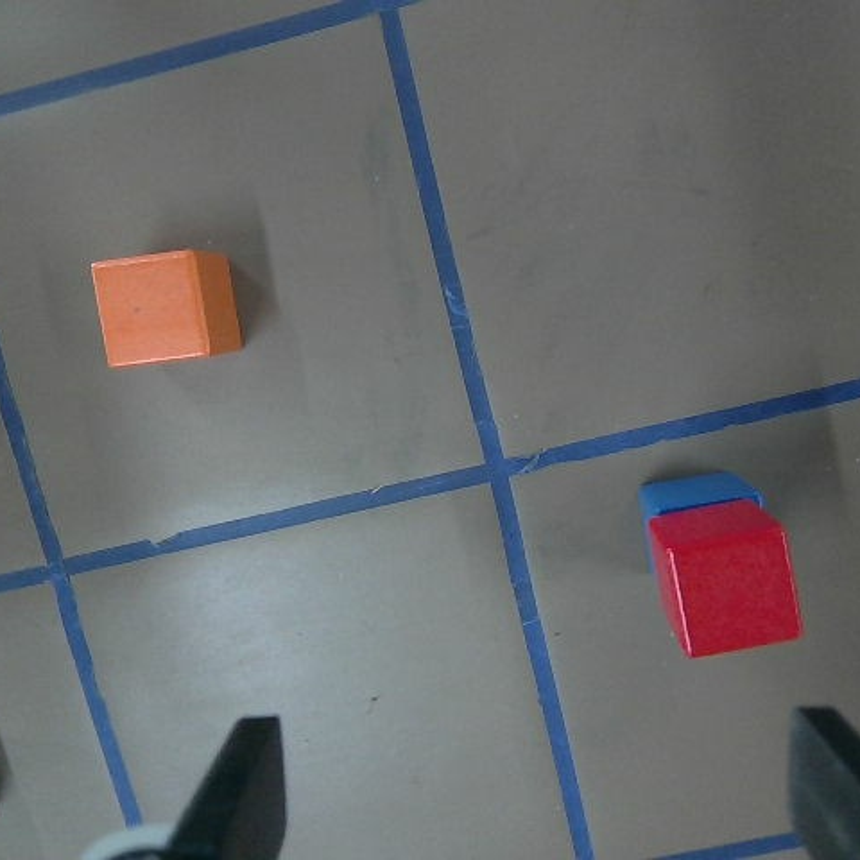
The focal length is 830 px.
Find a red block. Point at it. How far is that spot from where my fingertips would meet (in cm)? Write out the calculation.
Where the fingertips would meet: at (532, 735), depth ≈ 16.0 cm
Red block: at (722, 559), depth ≈ 33.7 cm
Forward = object depth - fingertip depth = 33.7 - 16.0 = 17.7 cm
Right of the fingertips ≈ 8.9 cm
Down from the fingertips ≈ -0.5 cm
Straight-line distance = sqrt(forward^2 + right^2 + down^2) = sqrt(17.7^2 + 8.9^2 + (-0.5)^2) = 19.8 cm
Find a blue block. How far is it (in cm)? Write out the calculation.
Location: (663, 497)
Opposite edges: (642, 503), (755, 487)
Span in pixels = sqrt((755 - 642)^2 + (503 - 487)^2) = 114 px
Physical span ≈ 5.4 cm
Depth = focal length * physical span / span in pixels = 830 * 5.4 / 114 = 39.3 cm
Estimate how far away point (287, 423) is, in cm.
43.7
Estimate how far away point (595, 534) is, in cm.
43.8
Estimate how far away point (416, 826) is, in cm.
46.8
